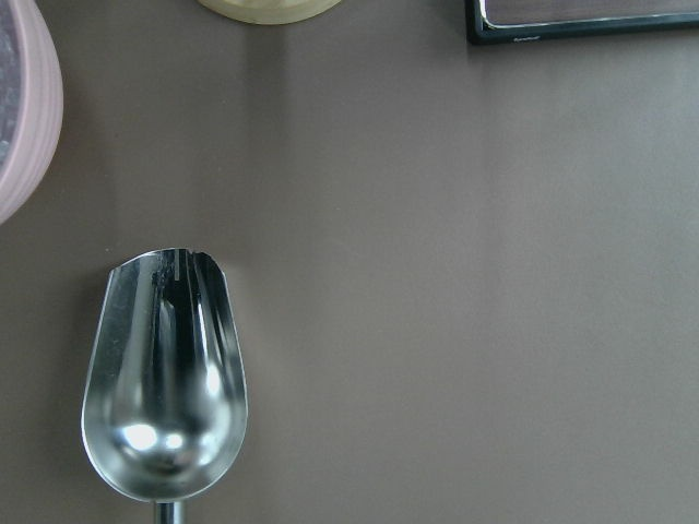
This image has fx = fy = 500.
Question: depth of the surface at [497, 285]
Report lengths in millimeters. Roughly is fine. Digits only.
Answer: 333

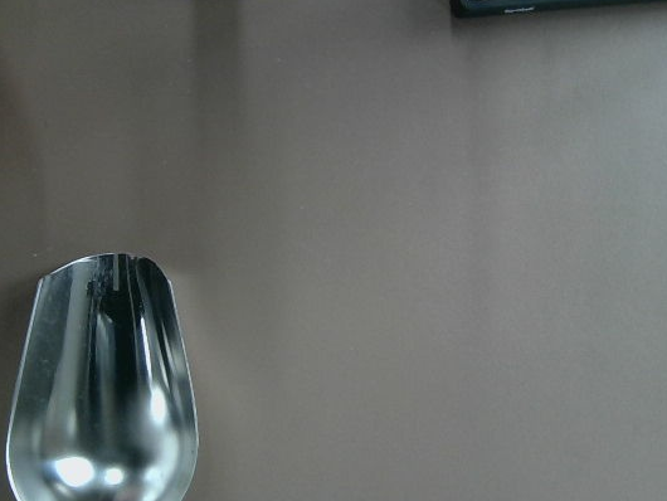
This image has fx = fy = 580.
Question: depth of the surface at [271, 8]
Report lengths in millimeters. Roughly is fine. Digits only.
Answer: 317

